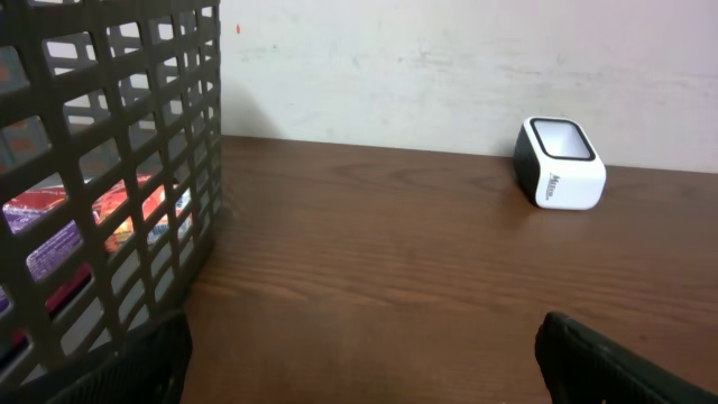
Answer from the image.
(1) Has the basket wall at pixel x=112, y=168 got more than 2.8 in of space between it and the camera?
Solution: Yes
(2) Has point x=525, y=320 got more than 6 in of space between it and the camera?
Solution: Yes
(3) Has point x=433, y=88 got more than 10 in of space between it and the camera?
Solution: Yes
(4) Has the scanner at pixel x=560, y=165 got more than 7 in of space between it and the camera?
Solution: Yes
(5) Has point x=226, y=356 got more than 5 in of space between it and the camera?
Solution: Yes
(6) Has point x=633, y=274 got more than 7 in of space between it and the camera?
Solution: Yes
